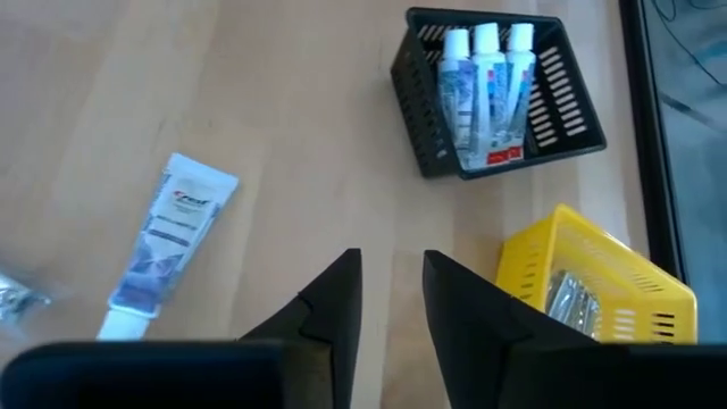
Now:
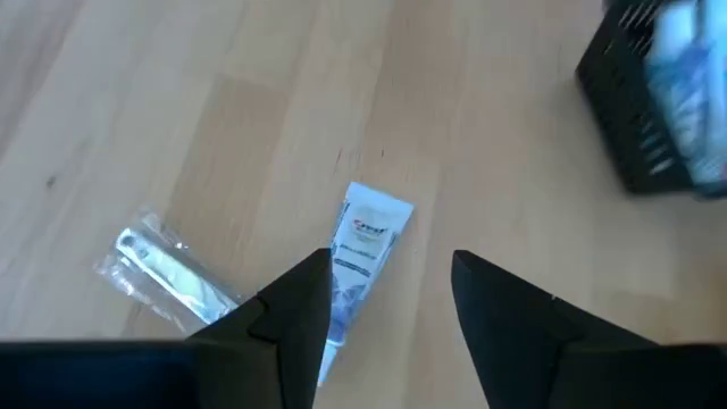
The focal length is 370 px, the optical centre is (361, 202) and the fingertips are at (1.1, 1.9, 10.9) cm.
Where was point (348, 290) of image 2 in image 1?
[163, 260]
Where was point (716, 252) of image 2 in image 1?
[479, 222]
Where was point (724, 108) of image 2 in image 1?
[487, 113]
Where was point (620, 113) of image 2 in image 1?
[418, 109]
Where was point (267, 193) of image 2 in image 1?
[68, 161]
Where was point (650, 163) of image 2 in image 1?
[436, 151]
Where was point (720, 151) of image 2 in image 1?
[484, 146]
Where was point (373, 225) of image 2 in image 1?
[195, 197]
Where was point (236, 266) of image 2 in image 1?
[23, 242]
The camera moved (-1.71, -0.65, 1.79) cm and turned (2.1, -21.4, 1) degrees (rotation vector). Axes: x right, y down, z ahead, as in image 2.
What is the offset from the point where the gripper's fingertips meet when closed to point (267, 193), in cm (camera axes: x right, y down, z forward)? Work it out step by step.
Match in image 1: (68, 161)
Lens distortion: small, but the parallax is too slight for a reliable depth
Estimated depth: about 20.2 cm
Right of the camera = (x - centre x) * depth / focal length = (267 - 361) * 20.2 / 370 = -5.1 cm
Down from the camera = (y - centre y) * depth / focal length = (193 - 202) * 20.2 / 370 = -0.5 cm
From the fingertips = (right, down, depth) - fingertips = (-5.1, -0.5, 20.2) - (1.1, 1.9, 10.9) = (-6.2, -2.4, 9.3) cm
If I closed now, would that point be between the fingertips? no
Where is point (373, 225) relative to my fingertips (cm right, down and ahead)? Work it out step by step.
Match in image 1: (195, 197)
Lens distortion: small
With the camera's turn undone = (195, 197) rotated by (-2.1, 21.4, -1) degrees = (343, 212)
Disparity in x = 343 - 373 = -30 px
Pixels from centre = 343 - 361 = -18 px
Depth = (focal length * move right - pixels from centre * move ahead) / disparity = (370 * (-1.71) - (-18) * 1.79) / (-30) = (-632.7 - (-32.22)) / (-30) = -600.48 / (-30) = 20.0 cm
Right of the camera = (x - centre x) * depth / focal length = (373 - 361) * 20.0 / 370 = 0.6 cm
Down from the camera = (y - centre y) * depth / focal length = (225 - 202) * 20.0 / 370 = 1.2 cm
From the fingertips = (right, down, depth) - fingertips = (0.6, 1.2, 20.0) - (1.1, 1.9, 10.9) = (-0.5, -0.7, 9.1) cm
If I closed now, would that point be between the fingertips? no
